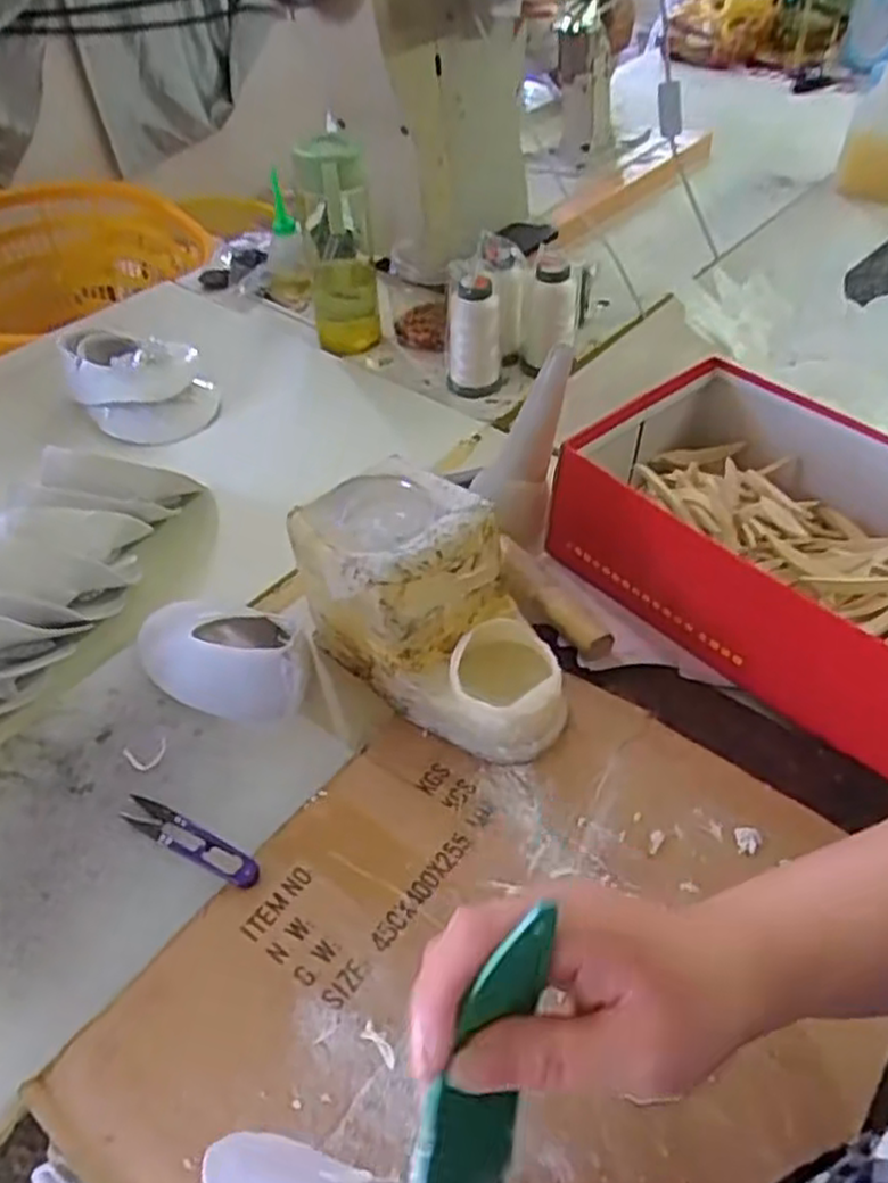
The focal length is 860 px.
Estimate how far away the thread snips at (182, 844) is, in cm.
52.3
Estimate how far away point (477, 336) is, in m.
0.863
